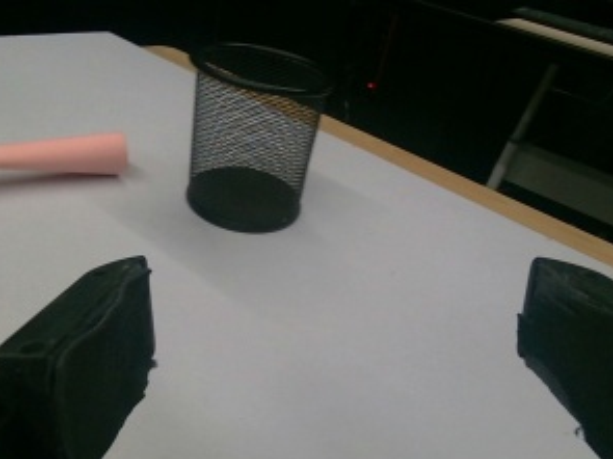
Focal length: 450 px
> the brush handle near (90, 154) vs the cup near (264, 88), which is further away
brush handle
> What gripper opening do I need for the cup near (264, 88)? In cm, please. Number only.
7.5
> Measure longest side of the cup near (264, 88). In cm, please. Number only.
12.4
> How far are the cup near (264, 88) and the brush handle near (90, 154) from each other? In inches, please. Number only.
5.4
